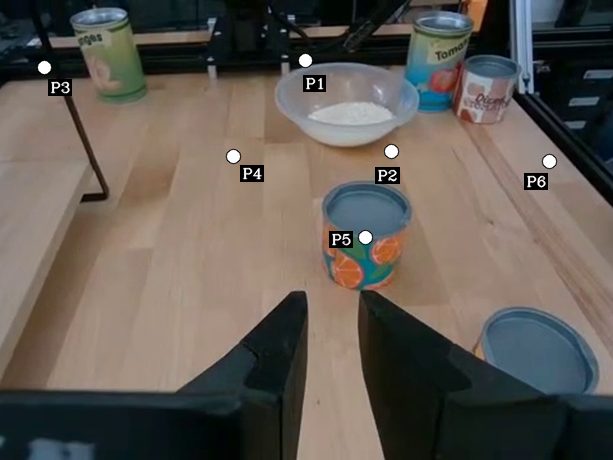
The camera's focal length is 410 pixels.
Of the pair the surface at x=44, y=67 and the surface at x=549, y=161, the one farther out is the surface at x=44, y=67.
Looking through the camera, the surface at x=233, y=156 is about 451 mm away.
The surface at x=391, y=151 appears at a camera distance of 460 mm.
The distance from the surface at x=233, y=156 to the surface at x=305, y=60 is 243 mm.
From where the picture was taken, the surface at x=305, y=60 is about 608 mm away.
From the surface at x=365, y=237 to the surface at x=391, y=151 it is 208 mm.
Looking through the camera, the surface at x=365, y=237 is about 281 mm away.
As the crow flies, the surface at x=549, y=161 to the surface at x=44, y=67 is 688 mm.
